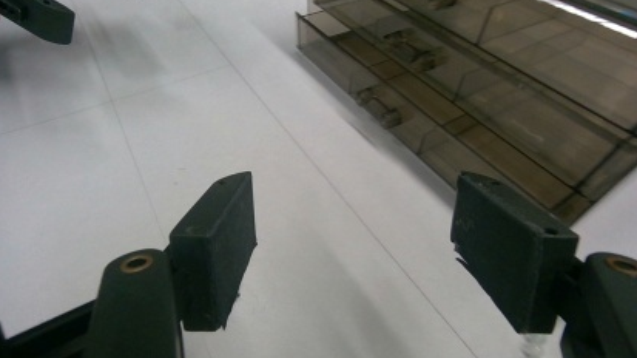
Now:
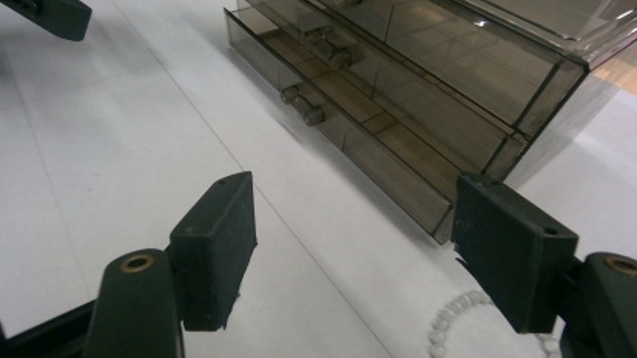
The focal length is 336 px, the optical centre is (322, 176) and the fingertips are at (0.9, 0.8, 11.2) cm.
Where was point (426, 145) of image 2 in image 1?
[513, 149]
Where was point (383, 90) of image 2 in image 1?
[468, 92]
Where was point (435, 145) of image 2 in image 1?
[524, 149]
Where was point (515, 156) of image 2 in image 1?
[631, 162]
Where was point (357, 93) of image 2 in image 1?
[437, 95]
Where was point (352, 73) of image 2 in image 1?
[431, 75]
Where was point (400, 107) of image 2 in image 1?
[485, 109]
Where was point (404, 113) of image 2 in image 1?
[489, 115]
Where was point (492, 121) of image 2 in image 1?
[601, 124]
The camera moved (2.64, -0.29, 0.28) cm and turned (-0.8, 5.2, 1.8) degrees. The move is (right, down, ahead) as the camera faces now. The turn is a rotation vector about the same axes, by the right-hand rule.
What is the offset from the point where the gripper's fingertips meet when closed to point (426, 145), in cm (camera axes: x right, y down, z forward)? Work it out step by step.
Same point in image 1: (513, 149)
Lens distortion: small
Without the rotation = (513, 149) rotated by (0.8, -5.2, -1.8) degrees = (474, 140)
Parallax in x = 474 − 426 = 48 px
Pixels from centre = 474 − 322 = 152 px
Depth = (focal length × move right − pixels from centre × move ahead) / parallax = (336 × 2.64 − 152 × 0.28) / 48 = (887.04 − 42.56) / 48 = 844.48 / 48 = 17.6 cm
Right of the camera = (x − centre x) × depth / focal length = (426 − 322) × 17.6 / 336 = 5.4 cm
Down from the camera = (y − centre y) × depth / focal length = (145 − 176) × 17.6 / 336 = -1.6 cm
Offset = (right, down, depth) − fingertips = (5.4, -1.6, 17.6) − (0.9, 0.8, 11.2) = (4.5, -2.4, 6.4) cm
Between the fingers? no
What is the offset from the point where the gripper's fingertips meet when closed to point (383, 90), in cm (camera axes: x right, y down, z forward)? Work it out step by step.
Same point in image 1: (468, 92)
Lens distortion: small
Without the rotation = (468, 92) rotated by (0.8, -5.2, -1.8) degrees = (431, 86)
Parallax in x = 431 − 383 = 48 px
Pixels from centre = 431 − 322 = 109 px
Depth = (focal length × move right − pixels from centre × move ahead) / parallax = (336 × 2.64 − 109 × 0.28) / 48 = (887.04 − 30.52) / 48 = 856.52 / 48 = 17.8 cm
Right of the camera = (x − centre x) × depth / focal length = (383 − 322) × 17.8 / 336 = 3.2 cm
Down from the camera = (y − centre y) × depth / focal length = (90 − 176) × 17.8 / 336 = -4.6 cm
Offset = (right, down, depth) − fingertips = (3.2, -4.6, 17.8) − (0.9, 0.8, 11.2) = (2.3, -5.4, 6.6) cm
Between the fingers? no
